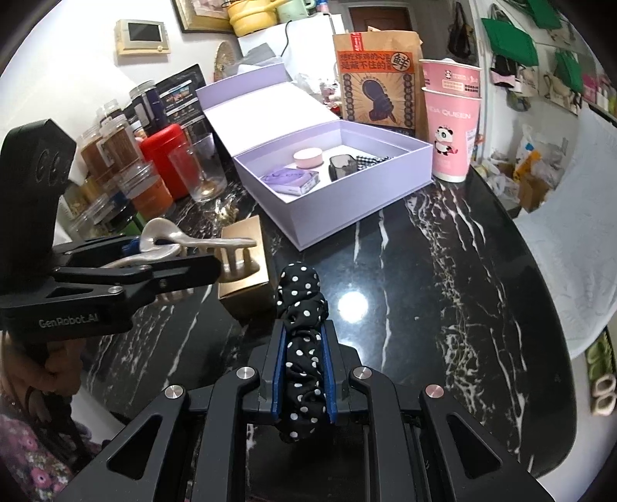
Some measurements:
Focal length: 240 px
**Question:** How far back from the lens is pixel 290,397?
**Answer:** 3.4 in

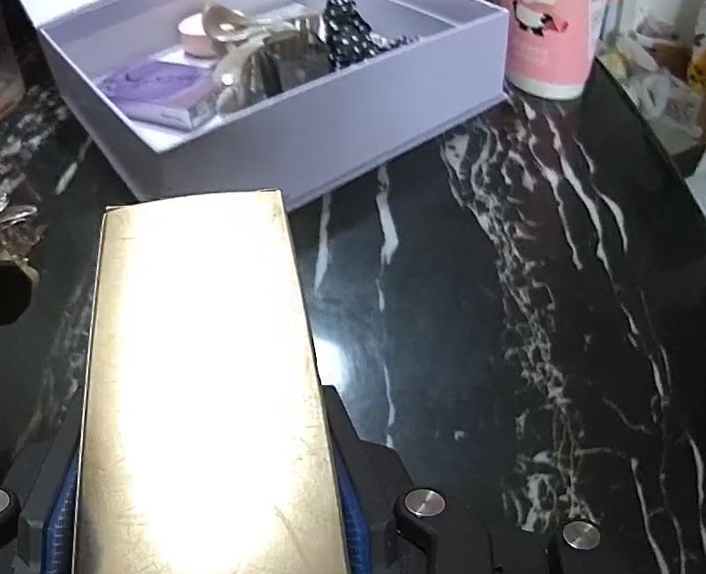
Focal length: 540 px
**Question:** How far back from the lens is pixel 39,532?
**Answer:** 2.6 in

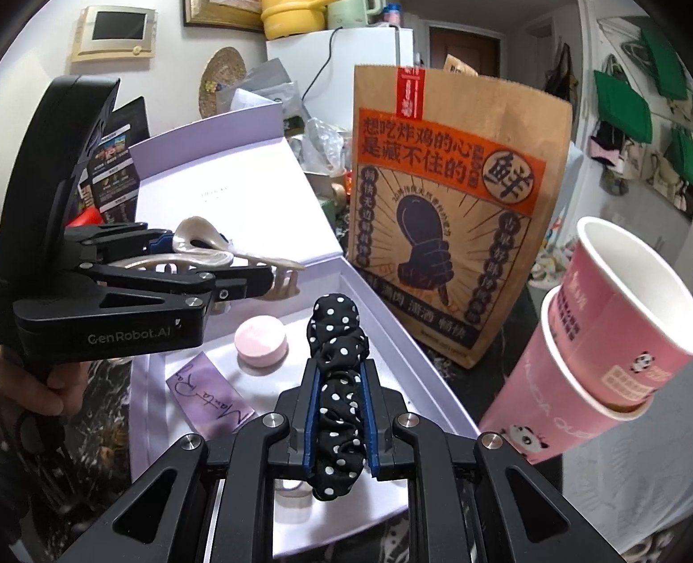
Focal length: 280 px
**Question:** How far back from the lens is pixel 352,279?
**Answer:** 10.3 in

